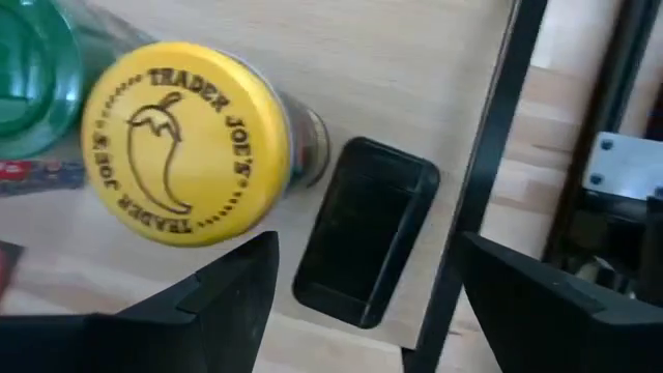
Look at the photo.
Work out how much the end effector should move sideways and vertically to point at the green lid.
left: 8.6 centimeters and up: 5.2 centimeters

What distance lies between the yellow-topped jar and the tips of the gripper?
6.0 centimeters

distance from camera to the green lid?
8.5 centimeters

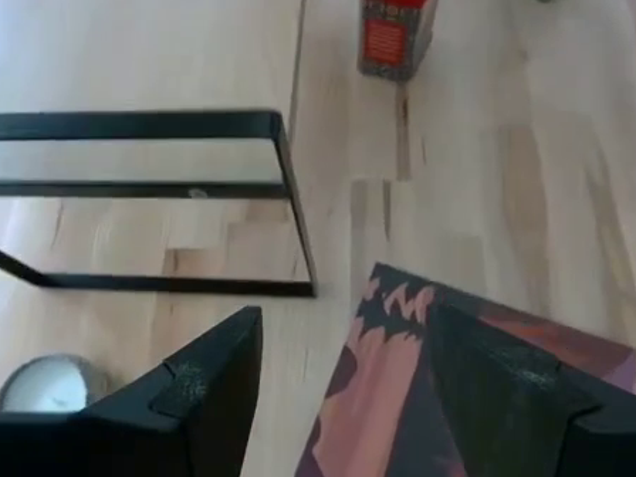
Work out how much the end effector should move sideways and vertically to point at the brown-and-maroon book.
right: 3.7 centimeters and down: 14.0 centimeters

distance from camera to the brown-and-maroon book?
25.5 centimeters

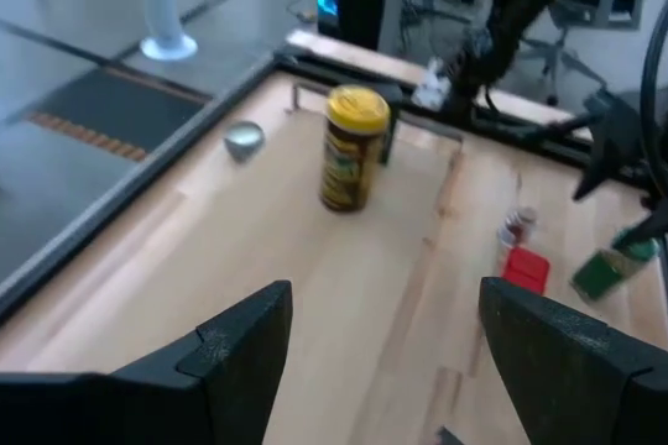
Work out how much the end effector should move sideways and vertically to point at the yellow-topped jar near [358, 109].
left: 0.1 centimeters and up: 3.4 centimeters

distance from camera to the yellow-topped jar?
31.2 centimeters

